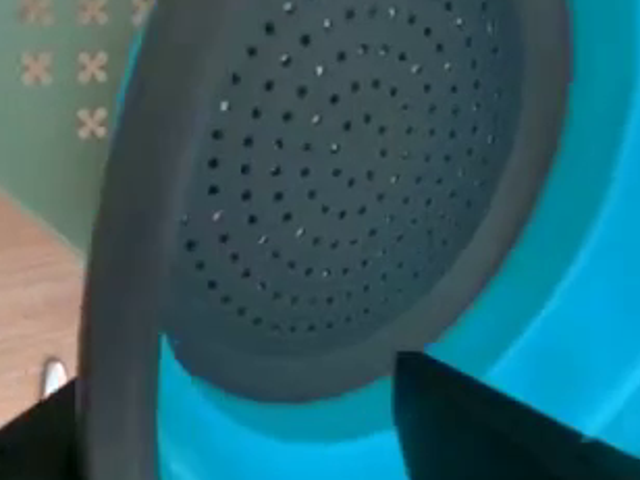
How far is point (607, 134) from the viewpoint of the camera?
0.649ft

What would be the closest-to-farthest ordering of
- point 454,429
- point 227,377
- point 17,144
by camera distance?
point 454,429
point 17,144
point 227,377

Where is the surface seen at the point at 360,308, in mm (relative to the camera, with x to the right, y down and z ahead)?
(10, 19, 187)

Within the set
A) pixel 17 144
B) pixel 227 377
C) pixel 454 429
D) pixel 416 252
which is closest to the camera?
pixel 454 429

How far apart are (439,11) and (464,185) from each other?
48 millimetres

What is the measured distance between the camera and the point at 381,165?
0.568 ft

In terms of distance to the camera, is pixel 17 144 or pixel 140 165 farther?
pixel 17 144

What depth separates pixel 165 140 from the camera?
6.8 centimetres

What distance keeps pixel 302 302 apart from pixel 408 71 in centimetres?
6.2

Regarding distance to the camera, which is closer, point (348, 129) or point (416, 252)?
point (348, 129)

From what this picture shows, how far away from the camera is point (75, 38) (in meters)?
0.126

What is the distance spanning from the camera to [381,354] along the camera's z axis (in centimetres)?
19.6

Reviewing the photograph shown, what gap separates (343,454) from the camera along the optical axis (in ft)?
0.555

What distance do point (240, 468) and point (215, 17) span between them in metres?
0.103

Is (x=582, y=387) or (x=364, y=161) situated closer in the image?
(x=364, y=161)

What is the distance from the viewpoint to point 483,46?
17.5 centimetres

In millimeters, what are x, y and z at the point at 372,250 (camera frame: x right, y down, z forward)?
(13, 3, 182)

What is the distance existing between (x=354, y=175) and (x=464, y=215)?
0.042 m

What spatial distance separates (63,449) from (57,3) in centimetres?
8.8

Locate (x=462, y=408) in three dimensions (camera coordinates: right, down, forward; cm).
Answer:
(1.7, 2.1, 8.7)

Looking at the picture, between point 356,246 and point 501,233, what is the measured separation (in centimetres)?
5.1

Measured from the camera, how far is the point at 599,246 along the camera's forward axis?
0.665 feet

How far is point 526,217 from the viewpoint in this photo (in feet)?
0.686
